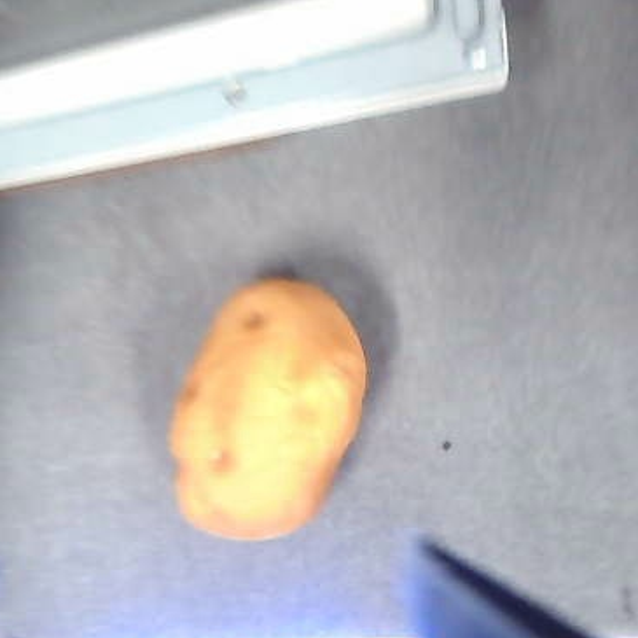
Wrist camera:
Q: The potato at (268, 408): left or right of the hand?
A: Hmm, right.
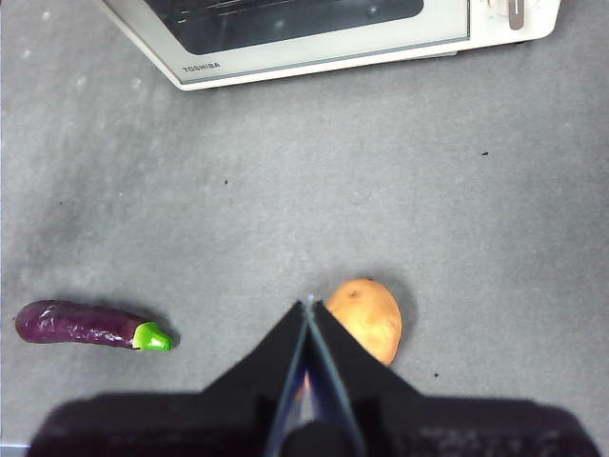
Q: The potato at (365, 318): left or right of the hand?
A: Hmm, right.
